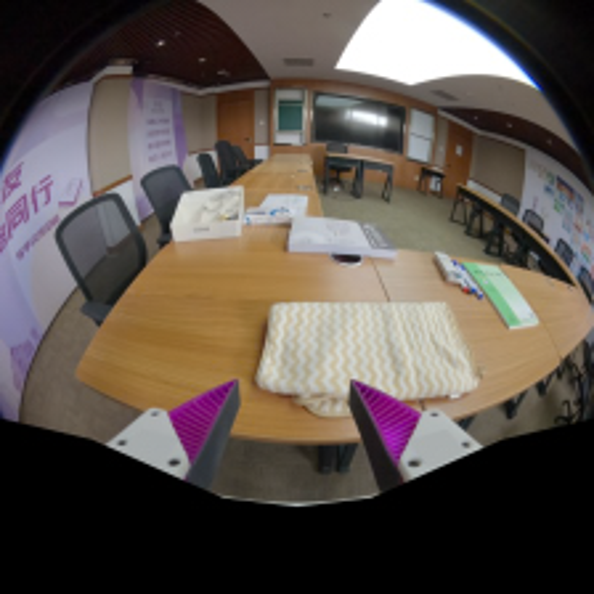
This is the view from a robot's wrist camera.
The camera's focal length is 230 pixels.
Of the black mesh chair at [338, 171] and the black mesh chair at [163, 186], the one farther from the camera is the black mesh chair at [338, 171].
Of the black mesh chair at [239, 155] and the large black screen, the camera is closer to the black mesh chair.
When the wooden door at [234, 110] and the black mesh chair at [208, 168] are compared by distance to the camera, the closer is the black mesh chair.
